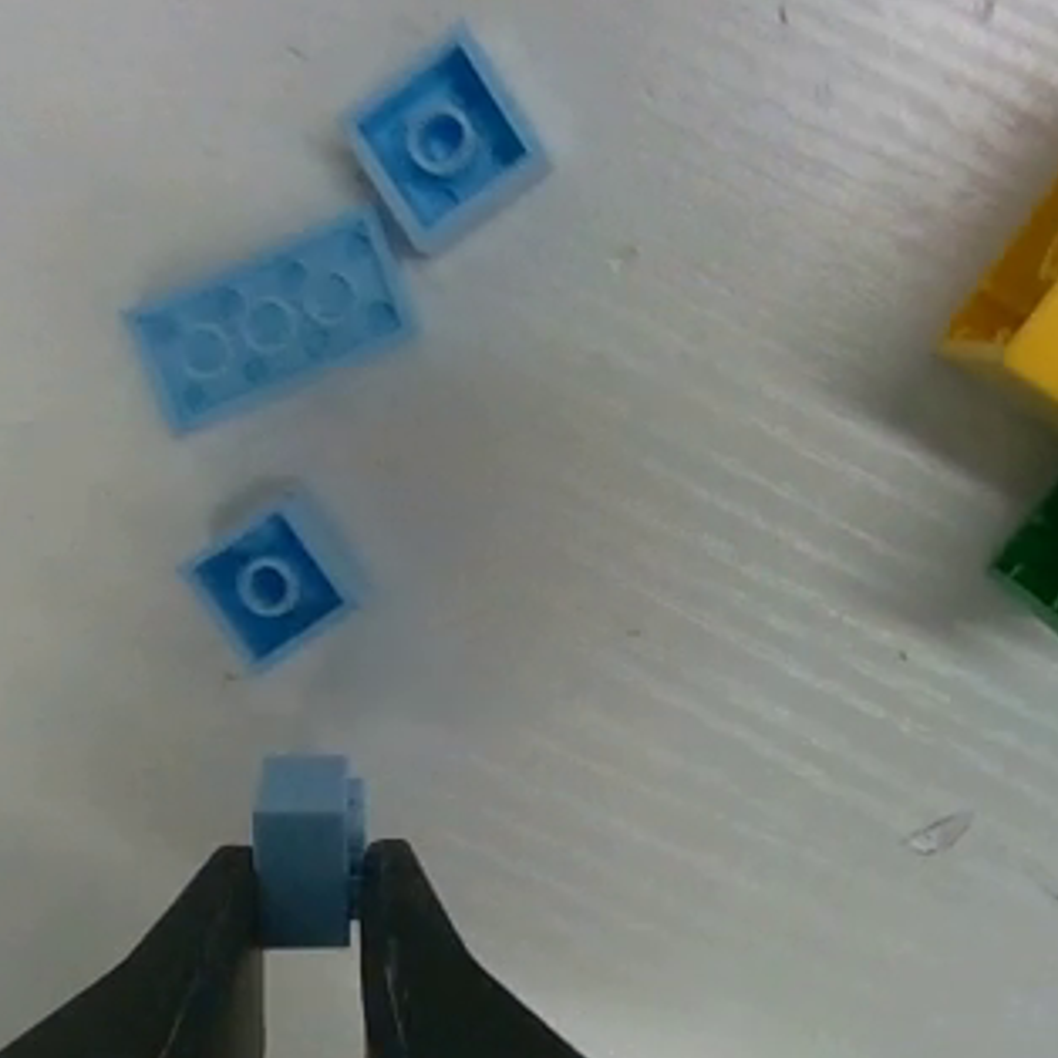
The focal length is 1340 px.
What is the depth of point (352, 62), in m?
0.143
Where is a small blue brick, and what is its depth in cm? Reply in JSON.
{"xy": [271, 321], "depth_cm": 14.9}
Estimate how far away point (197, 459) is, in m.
0.159
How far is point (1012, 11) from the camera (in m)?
0.129
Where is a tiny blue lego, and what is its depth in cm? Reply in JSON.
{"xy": [443, 143], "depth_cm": 13.5}
